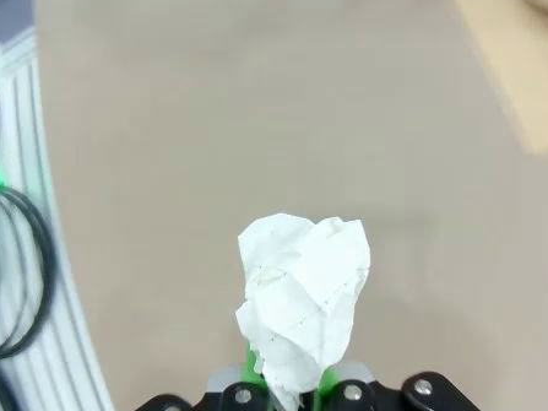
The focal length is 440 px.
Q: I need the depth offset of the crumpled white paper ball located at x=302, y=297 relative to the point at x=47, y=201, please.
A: -38.1 cm
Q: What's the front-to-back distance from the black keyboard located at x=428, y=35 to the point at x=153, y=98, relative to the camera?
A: Not in view
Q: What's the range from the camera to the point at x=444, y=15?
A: 28.1 cm
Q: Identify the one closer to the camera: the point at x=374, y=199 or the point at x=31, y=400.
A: The point at x=374, y=199
